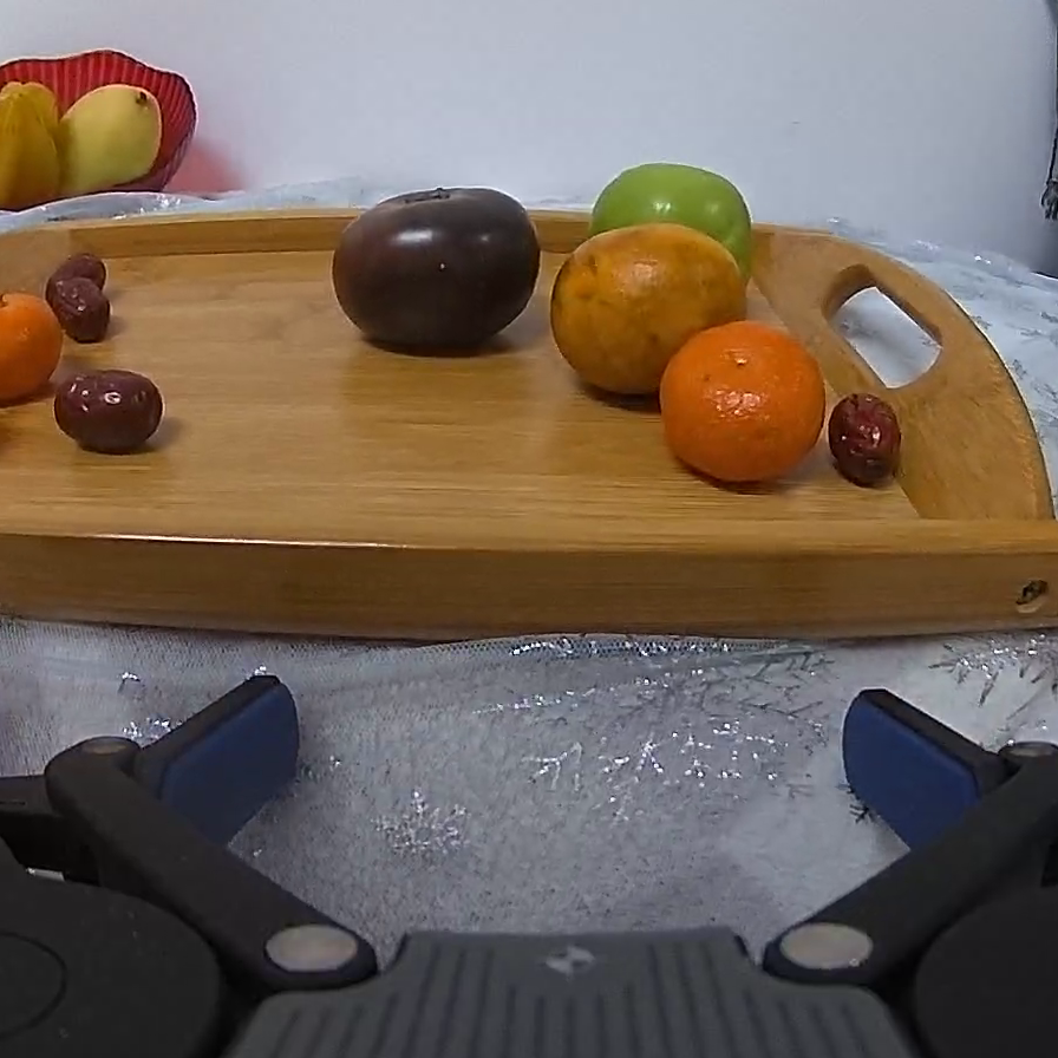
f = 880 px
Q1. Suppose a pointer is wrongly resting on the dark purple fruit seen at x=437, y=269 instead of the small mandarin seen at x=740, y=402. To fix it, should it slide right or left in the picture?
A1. Right

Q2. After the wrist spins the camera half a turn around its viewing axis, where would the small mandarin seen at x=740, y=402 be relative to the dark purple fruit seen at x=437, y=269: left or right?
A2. Left

